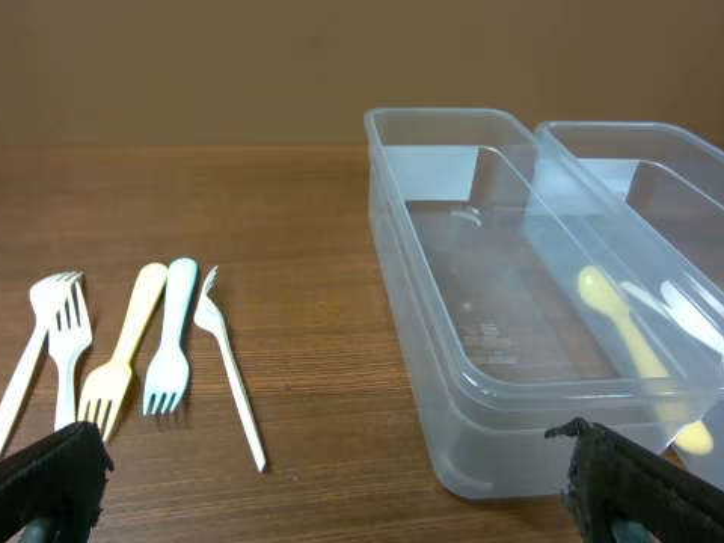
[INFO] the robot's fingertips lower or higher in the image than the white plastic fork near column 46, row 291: lower
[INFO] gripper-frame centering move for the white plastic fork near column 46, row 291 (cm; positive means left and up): 21.1, -9.4
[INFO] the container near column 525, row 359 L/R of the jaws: right
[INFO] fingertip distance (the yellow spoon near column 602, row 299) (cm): 29.3
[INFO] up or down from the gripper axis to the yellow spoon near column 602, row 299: down
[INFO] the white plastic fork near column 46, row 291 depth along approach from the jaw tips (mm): 236
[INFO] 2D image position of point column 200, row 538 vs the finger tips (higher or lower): lower
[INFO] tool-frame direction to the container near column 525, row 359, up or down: down
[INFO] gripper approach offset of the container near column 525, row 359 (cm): 20.0
